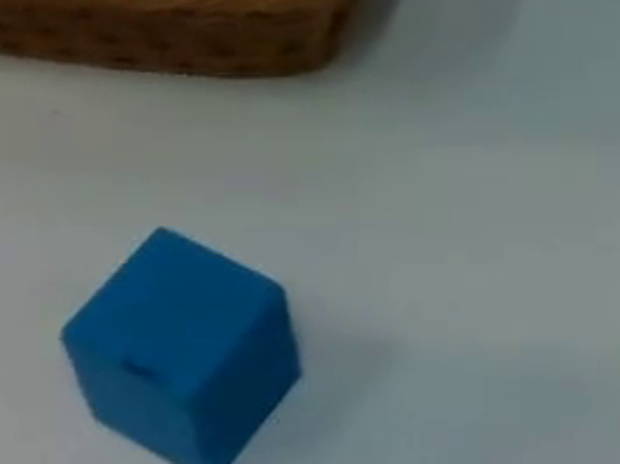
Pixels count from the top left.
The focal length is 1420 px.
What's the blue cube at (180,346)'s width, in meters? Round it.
0.07 m

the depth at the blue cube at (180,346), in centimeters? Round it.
42 cm

